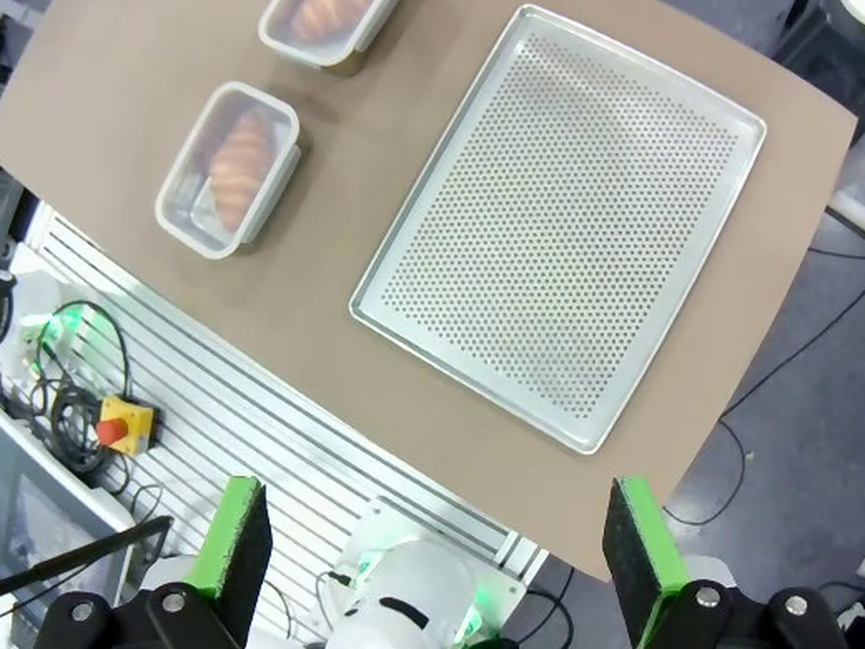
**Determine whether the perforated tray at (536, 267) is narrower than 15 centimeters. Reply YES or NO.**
NO

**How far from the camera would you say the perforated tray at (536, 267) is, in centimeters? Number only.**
62.1

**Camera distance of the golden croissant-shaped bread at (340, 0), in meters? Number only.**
0.674

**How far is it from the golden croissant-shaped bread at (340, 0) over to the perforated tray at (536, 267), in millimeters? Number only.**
413

